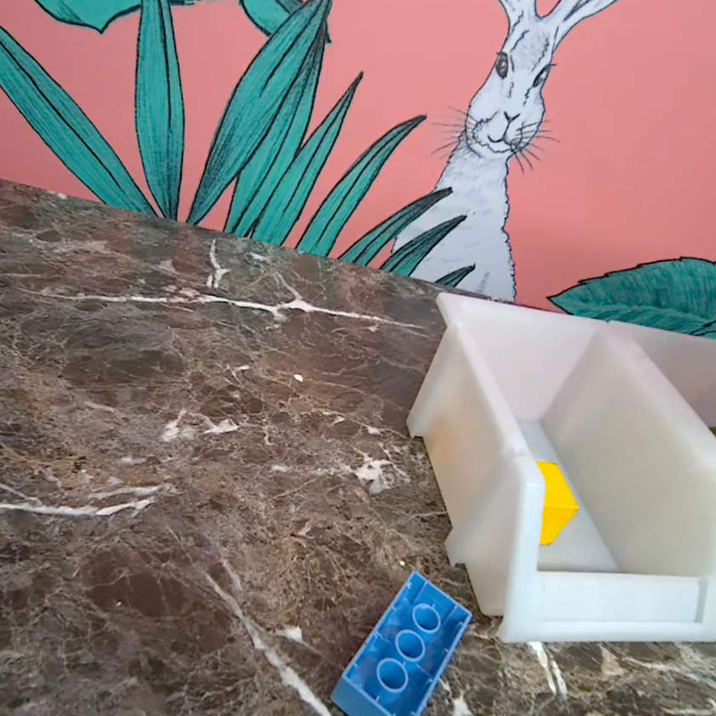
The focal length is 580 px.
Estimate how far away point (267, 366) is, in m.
0.382
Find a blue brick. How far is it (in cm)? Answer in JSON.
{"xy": [388, 681], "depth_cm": 23.6}
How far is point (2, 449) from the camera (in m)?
0.285
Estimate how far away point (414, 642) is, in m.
0.246
